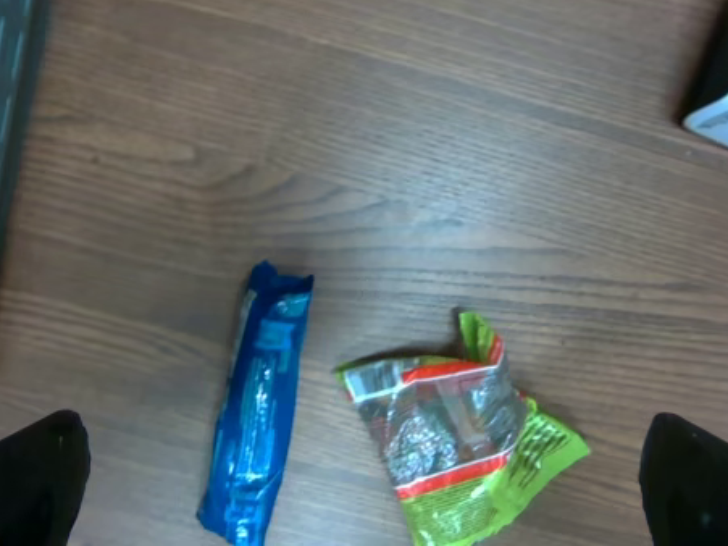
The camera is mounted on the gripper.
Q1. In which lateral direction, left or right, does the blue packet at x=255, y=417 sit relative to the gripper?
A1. Left.

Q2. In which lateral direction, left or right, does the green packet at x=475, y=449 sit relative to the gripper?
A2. Right.

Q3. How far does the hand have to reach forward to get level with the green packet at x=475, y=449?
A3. Approx. 6.8 inches.

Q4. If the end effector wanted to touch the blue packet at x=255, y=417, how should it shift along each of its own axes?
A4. Left 2.5 inches; down 6.3 inches; forward 6.9 inches.

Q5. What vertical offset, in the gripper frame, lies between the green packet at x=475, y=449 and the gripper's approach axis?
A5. Down 7.2 inches.

